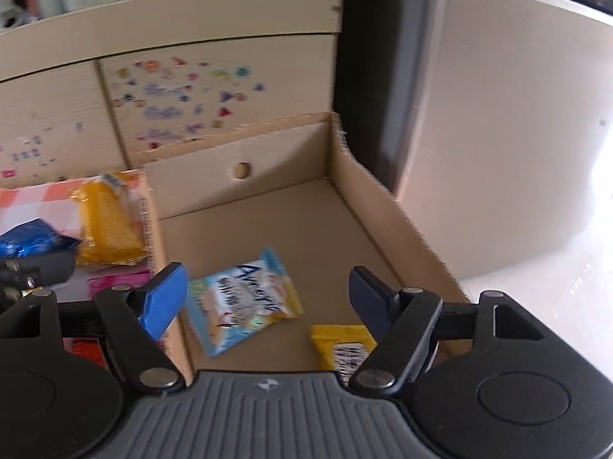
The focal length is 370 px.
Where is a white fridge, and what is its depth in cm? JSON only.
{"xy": [500, 96], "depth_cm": 32.9}
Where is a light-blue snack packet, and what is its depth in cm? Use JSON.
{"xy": [241, 302], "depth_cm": 27.0}
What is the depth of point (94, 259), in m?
0.30
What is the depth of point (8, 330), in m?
0.06
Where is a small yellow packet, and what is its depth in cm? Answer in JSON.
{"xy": [342, 347], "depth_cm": 24.0}
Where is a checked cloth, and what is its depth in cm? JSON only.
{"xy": [22, 209], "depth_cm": 40.1}
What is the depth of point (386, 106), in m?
0.46
